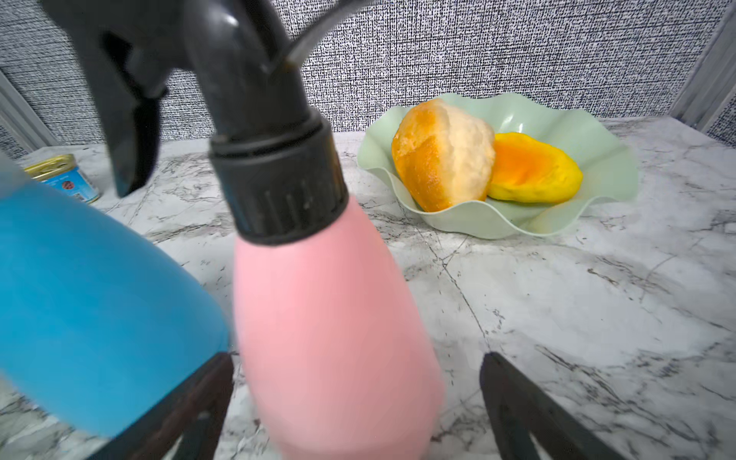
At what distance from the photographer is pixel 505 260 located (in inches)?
8.44

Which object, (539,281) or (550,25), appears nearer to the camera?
(539,281)

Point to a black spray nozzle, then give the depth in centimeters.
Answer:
(223,79), 5.3 centimeters

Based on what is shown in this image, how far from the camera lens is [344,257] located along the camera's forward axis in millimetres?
73

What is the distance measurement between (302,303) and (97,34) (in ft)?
0.255

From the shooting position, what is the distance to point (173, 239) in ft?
0.912

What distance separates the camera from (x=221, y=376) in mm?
88

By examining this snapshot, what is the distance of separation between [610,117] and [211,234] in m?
0.602

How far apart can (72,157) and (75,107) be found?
259mm

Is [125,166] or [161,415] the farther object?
[125,166]

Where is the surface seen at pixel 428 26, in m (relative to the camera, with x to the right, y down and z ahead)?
(0.099, -0.260, 0.363)

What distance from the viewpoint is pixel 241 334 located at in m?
0.081

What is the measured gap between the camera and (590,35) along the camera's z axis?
0.354 m

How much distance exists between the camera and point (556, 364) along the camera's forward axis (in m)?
0.155

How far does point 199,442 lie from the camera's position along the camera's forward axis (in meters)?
0.079

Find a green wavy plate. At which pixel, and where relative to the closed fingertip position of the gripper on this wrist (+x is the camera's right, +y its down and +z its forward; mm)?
(577,131), offset (212, -134, 153)

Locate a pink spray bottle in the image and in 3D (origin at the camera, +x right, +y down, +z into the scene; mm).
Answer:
(330, 319), at (-8, 26, 74)

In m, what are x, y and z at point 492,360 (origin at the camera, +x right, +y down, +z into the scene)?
(0.047, 0.045, 0.090)

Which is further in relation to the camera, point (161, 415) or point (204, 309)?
point (204, 309)

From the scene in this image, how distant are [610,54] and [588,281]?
0.366m
